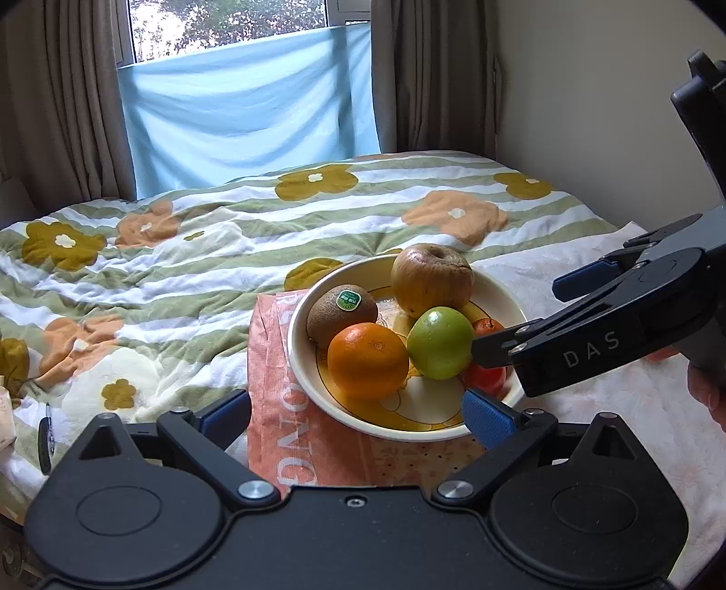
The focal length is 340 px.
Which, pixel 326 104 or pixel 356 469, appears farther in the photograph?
pixel 326 104

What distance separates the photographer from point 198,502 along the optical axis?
53 mm

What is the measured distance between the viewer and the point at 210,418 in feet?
0.347

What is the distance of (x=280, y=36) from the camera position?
1.033 metres

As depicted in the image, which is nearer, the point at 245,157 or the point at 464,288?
the point at 464,288

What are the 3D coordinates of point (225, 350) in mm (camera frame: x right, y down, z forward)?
(-228, 61, 557)

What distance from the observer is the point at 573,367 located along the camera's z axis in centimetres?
10.8

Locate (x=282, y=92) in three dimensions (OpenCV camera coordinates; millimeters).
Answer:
(-317, -960, 1203)

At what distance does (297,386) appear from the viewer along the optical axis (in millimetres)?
254

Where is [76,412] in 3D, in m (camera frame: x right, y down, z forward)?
(-0.488, 0.169, 0.418)

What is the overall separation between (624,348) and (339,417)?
6.41 inches

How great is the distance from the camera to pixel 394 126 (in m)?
1.343

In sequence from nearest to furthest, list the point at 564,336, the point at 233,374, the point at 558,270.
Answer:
1. the point at 564,336
2. the point at 558,270
3. the point at 233,374

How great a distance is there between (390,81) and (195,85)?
0.829 metres

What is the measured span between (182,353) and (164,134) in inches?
45.66

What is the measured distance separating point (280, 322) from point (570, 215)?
34.30 inches

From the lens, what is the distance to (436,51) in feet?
3.575

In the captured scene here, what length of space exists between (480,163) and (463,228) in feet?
1.955

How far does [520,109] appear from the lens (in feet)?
3.663

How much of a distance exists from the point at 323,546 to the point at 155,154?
5.331ft

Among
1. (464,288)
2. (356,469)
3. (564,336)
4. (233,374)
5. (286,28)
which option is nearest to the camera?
(564,336)

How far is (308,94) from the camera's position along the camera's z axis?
1244 millimetres

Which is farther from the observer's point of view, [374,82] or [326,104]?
[326,104]
